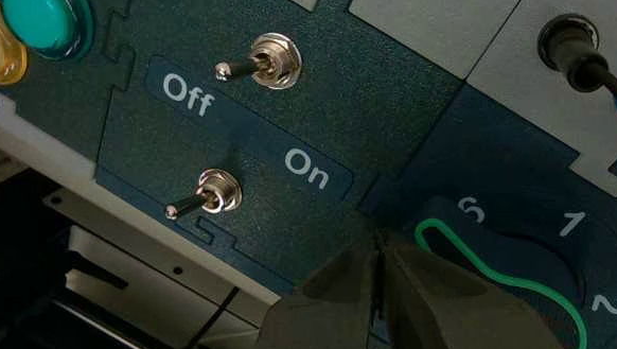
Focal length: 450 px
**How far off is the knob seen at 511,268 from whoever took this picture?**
From the viewpoint of this photo, the knob seen at 511,268 is 4.7 inches away.

